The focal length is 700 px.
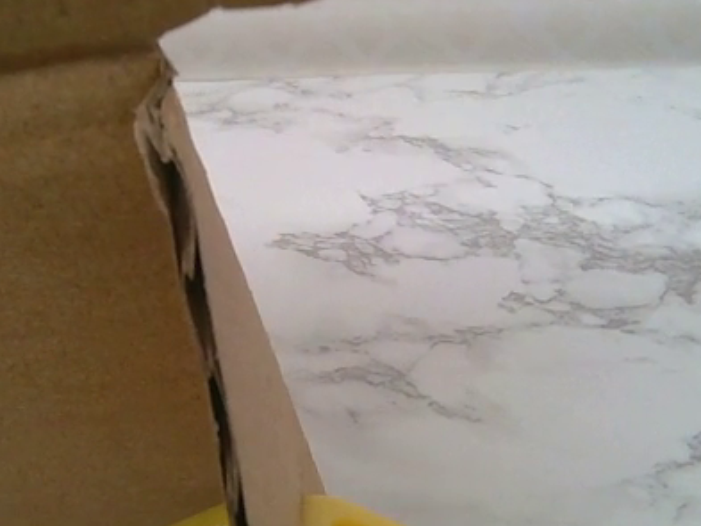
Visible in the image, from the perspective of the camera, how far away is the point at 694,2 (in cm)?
42.2

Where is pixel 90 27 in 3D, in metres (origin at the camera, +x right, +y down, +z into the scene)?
(-0.026, -0.024, 0.069)

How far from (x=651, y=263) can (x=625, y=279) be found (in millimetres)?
16

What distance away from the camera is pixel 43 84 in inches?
2.79

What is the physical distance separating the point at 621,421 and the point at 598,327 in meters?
0.045

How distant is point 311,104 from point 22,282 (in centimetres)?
37.9

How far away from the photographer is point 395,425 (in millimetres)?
264

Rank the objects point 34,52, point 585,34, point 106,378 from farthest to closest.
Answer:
point 585,34 > point 106,378 > point 34,52

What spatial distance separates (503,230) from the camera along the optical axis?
13.29 inches

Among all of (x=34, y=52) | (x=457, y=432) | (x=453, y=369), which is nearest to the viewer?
(x=34, y=52)

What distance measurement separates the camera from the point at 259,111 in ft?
1.487

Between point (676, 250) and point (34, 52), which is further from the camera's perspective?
point (676, 250)

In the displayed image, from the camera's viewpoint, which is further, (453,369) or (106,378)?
(453,369)

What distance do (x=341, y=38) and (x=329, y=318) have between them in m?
0.249

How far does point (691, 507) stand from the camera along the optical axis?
23.0 centimetres

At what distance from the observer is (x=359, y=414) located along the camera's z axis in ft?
0.883

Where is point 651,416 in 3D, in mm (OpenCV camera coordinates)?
(105, 54, 255)

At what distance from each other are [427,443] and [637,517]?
7.0cm

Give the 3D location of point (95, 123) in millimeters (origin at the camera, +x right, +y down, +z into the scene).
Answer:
(-28, -15, 74)

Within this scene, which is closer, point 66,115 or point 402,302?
point 66,115

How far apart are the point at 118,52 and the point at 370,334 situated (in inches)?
9.31

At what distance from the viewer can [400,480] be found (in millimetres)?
247

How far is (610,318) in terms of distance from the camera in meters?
0.290
